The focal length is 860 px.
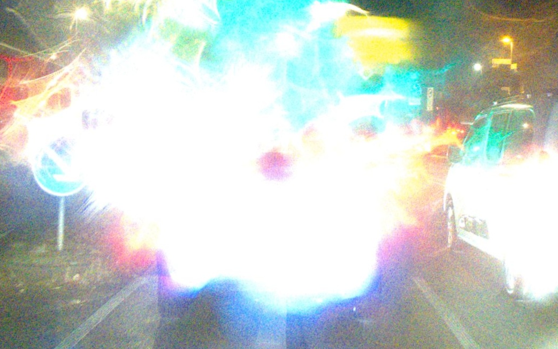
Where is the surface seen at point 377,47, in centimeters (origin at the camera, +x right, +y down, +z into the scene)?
(498, -605, 4305)

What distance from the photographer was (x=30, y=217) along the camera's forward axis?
29.2ft

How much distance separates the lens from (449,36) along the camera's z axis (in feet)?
127

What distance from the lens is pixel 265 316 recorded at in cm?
608

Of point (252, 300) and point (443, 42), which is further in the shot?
point (443, 42)

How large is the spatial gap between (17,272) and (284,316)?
3.48 meters

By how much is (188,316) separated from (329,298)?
0.99m

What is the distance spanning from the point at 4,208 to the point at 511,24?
3558 centimetres

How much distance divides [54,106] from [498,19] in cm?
4324

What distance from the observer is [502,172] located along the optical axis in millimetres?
8533

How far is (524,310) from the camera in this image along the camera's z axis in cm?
701

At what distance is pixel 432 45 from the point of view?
42.8 m

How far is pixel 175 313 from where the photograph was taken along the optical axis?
6145 mm

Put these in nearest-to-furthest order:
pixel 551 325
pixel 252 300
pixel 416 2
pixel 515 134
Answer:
pixel 252 300 → pixel 551 325 → pixel 515 134 → pixel 416 2

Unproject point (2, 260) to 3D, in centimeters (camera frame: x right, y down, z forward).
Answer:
(-274, 81, 875)

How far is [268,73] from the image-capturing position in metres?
6.08

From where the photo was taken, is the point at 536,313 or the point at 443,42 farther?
the point at 443,42

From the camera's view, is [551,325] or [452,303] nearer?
[551,325]

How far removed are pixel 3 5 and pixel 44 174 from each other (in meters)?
1.67

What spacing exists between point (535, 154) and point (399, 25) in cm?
3639

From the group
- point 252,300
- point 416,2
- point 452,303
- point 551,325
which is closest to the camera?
point 252,300

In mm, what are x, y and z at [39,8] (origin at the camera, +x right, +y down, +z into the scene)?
(-2447, -1619, 8868)

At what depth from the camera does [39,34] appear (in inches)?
349
